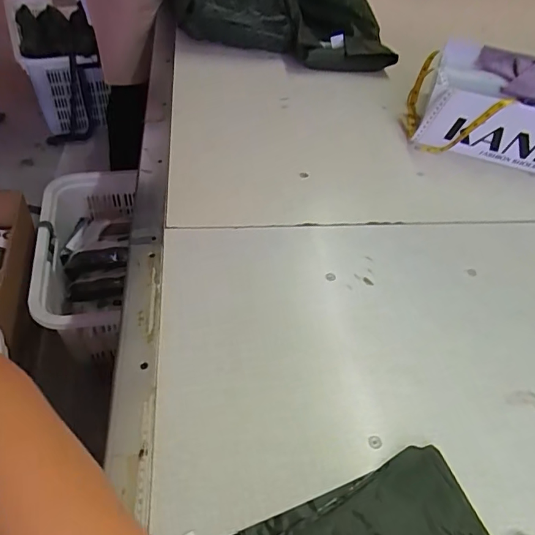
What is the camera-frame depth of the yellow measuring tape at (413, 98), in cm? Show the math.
Opposite edges: (430, 53), (508, 105)
True size across the line of sight ≈ 20.1 cm
Apparent size = sqrt((508 - 430)^2 + (105 - 53)^2) = 94 px
Focal length ≈ 470 px
Distance = focal length * true size / apparent size = 470 * 20.1 / 94 = 100.5 cm
